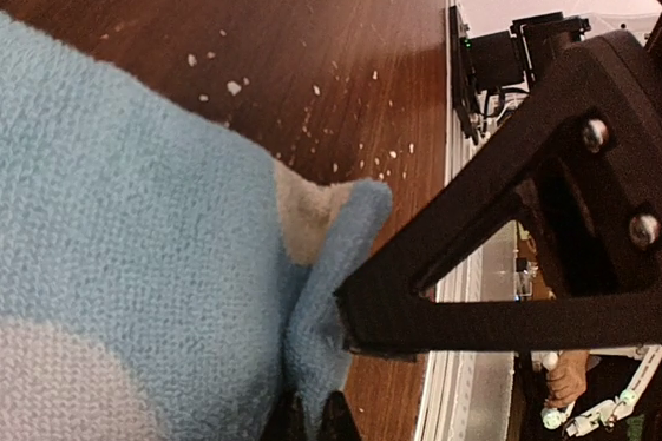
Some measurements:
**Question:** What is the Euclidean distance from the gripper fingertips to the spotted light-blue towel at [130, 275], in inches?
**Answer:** 2.4 in

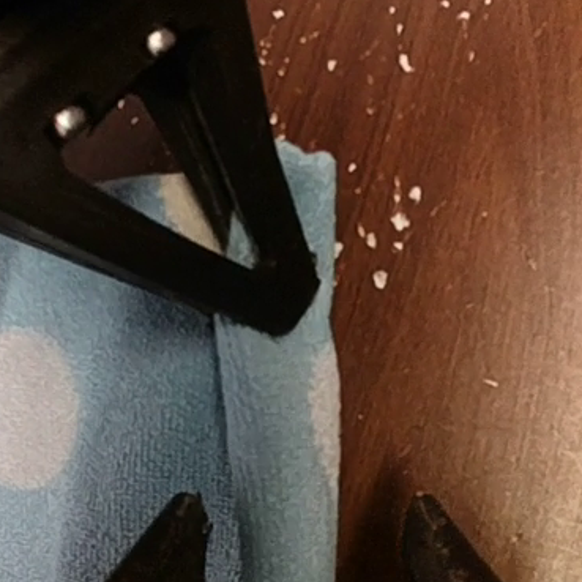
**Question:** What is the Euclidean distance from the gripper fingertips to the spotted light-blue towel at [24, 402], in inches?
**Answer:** 3.1 in

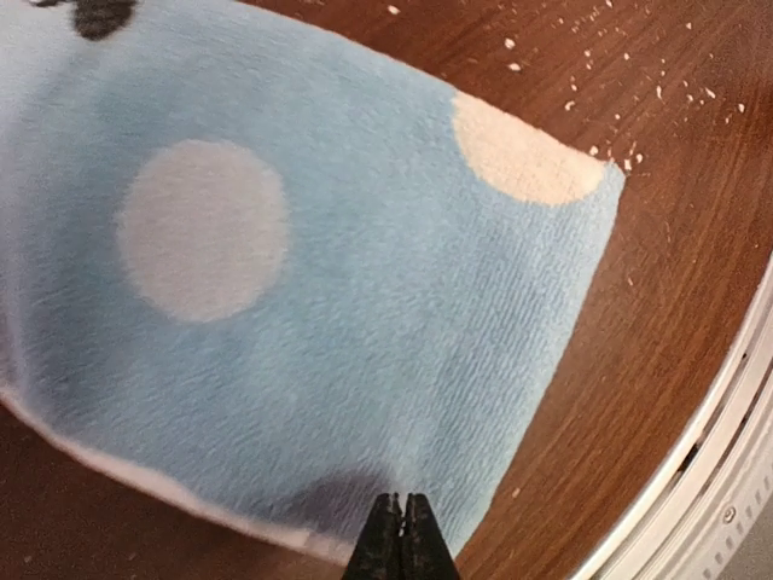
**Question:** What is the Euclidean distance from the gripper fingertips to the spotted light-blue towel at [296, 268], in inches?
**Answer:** 2.6 in

